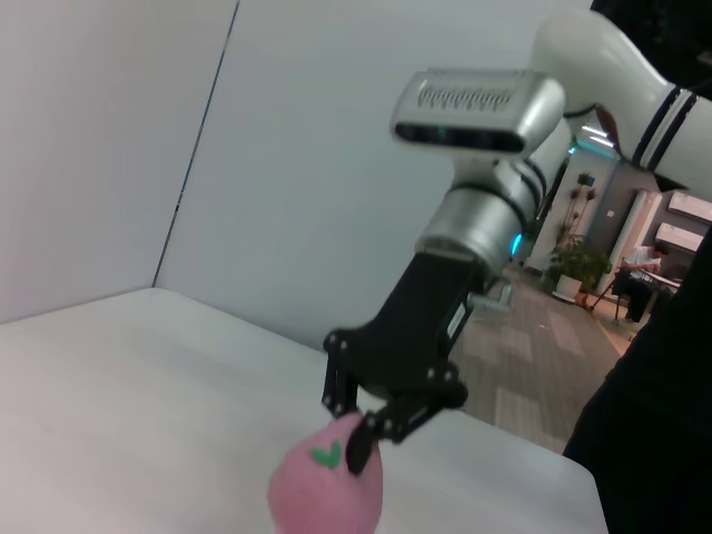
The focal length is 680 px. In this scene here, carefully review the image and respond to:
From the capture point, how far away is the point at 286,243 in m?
0.846

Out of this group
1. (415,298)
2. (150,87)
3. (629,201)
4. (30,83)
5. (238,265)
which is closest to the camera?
(415,298)

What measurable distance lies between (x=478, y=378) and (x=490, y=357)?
44.7 centimetres

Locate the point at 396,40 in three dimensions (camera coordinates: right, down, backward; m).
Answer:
(0.055, -0.262, -0.777)

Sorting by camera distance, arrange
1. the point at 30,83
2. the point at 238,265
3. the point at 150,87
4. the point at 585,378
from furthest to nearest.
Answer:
the point at 585,378 → the point at 238,265 → the point at 150,87 → the point at 30,83

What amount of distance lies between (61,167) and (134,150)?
0.111 meters

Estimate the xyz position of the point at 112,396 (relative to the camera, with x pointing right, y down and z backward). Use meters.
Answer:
(-0.194, 0.104, -0.561)

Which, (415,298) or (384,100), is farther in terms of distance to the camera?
(384,100)

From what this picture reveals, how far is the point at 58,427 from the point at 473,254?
322 millimetres

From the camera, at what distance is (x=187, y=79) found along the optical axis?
2.542 ft

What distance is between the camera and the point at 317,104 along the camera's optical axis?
2.656 ft

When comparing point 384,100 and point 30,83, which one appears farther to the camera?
point 384,100

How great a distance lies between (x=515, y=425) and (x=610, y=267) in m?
3.019

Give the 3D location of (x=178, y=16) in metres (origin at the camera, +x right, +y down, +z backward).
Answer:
(-0.177, -0.265, -0.713)

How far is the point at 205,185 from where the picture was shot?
2.815 feet

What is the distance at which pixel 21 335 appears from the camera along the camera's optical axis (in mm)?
616

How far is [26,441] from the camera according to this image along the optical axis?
462 mm

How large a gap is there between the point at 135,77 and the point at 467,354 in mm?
2999

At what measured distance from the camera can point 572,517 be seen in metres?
0.634

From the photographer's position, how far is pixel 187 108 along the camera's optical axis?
80.0cm

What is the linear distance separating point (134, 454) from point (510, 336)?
392.0 centimetres

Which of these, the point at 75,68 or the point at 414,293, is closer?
the point at 414,293

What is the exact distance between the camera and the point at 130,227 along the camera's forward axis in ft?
2.558
